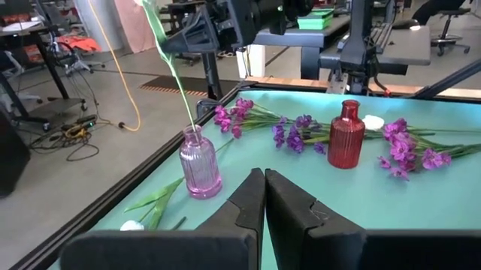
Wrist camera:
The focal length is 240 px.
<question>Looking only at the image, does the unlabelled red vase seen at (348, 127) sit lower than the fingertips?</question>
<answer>No.</answer>
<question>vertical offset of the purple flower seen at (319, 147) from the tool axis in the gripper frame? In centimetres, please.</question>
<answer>In gripper coordinates, the vertical correction needed to align with the purple flower seen at (319, 147) is 13.8 cm down.</answer>
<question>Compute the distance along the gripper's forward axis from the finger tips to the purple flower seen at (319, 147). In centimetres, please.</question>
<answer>Moving straight along its axis, the tool tip reaches the level of the purple flower seen at (319, 147) after 37.6 cm.</answer>
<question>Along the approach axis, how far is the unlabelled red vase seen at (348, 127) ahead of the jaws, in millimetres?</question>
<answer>Looking down the gripper's axis, the fingertips are behind the unlabelled red vase seen at (348, 127) by 310 mm.</answer>
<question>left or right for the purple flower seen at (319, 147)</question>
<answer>Compared with the jaws, the purple flower seen at (319, 147) is off to the right.</answer>
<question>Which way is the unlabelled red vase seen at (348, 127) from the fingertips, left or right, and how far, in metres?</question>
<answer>For the fingers to line up with the unlabelled red vase seen at (348, 127), the hand should shift 0.174 m to the right.</answer>
